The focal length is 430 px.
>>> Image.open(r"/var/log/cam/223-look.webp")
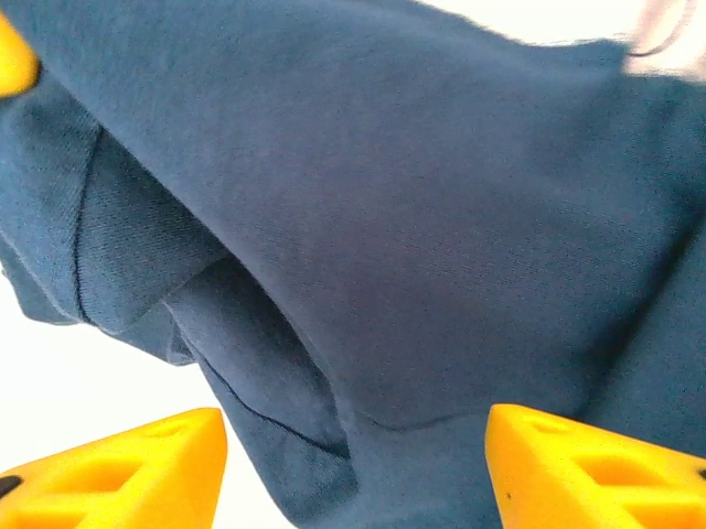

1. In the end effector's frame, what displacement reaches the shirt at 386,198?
Right: 0.8cm, up: 3.9cm, forward: 4.0cm.
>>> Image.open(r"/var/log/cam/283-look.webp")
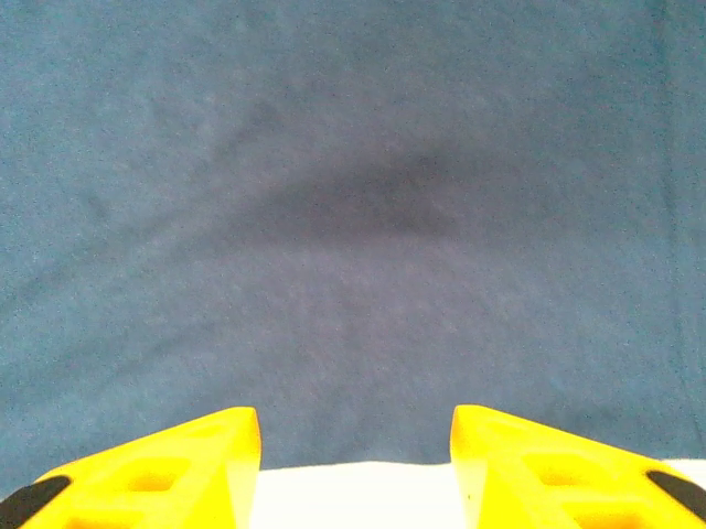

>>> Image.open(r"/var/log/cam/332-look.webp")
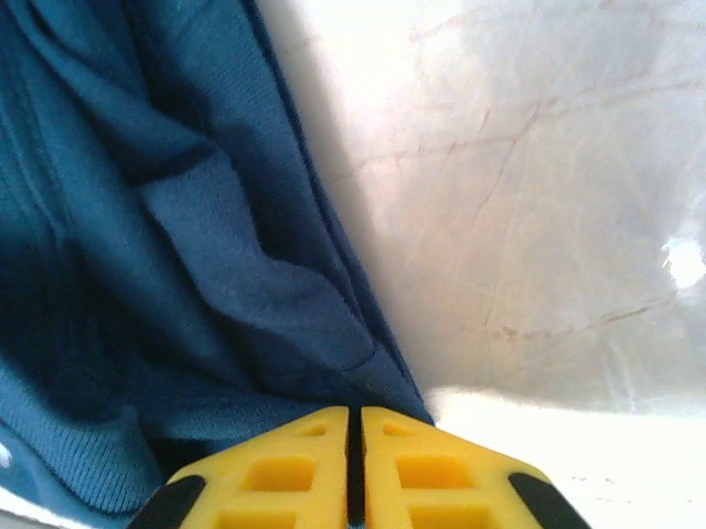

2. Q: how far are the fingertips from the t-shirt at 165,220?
5.9cm.
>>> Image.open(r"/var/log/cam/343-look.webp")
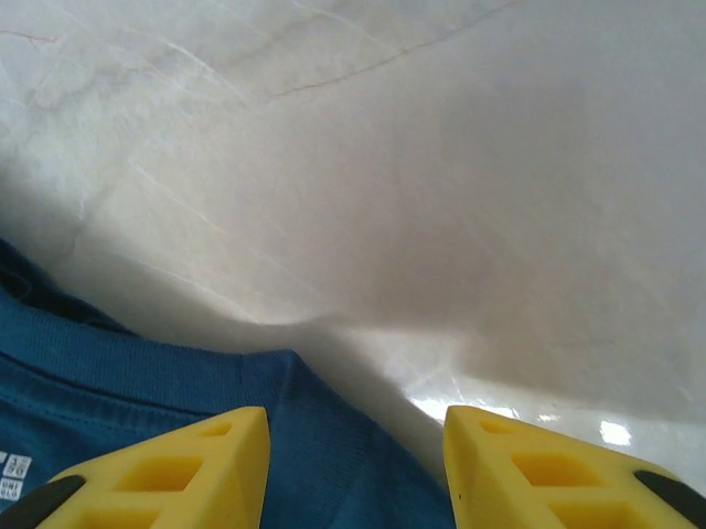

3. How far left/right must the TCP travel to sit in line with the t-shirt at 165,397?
Left: 5.0cm.
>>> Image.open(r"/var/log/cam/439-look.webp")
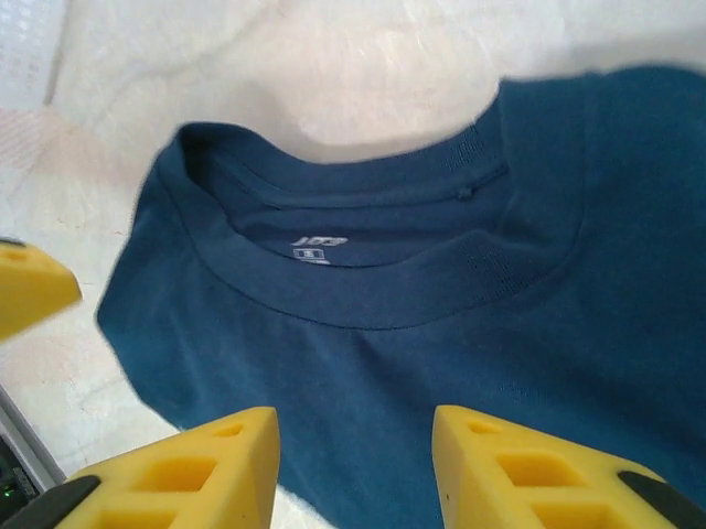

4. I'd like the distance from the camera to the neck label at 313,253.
17.7cm.
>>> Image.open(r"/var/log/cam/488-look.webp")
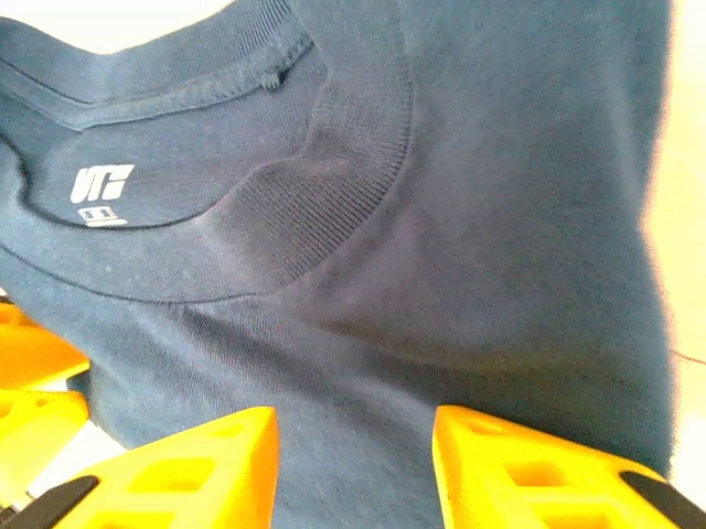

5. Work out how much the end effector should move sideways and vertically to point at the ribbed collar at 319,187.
Left: 0.9cm, up: 4.1cm.
